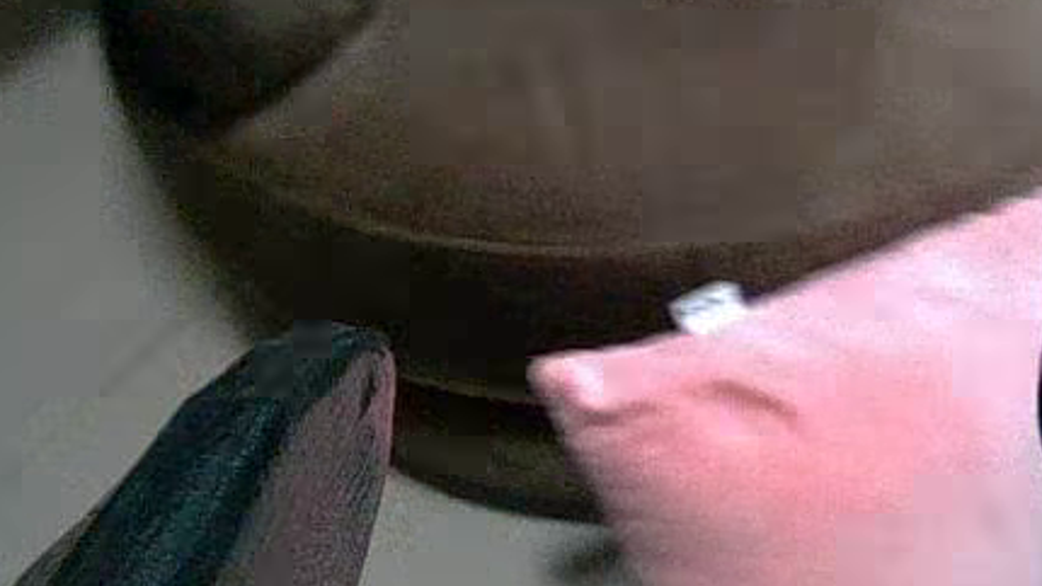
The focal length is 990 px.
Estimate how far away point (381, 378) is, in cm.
10.2
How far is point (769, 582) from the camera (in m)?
0.470
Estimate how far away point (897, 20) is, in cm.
52.4
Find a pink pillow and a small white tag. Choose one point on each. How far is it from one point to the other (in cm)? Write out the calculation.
Pink pillow: at (822, 480), depth ≈ 46.1 cm
Small white tag: at (716, 306), depth ≈ 48.1 cm
Gap across the image ≈ 9.4 cm
Depth gap = 48.1 - 46.1 = 2.0 cm
Distance = sqrt(gap across the image^2 + depth gap^2) = sqrt(9.4^2 + 2.0^2) = 9.6 cm
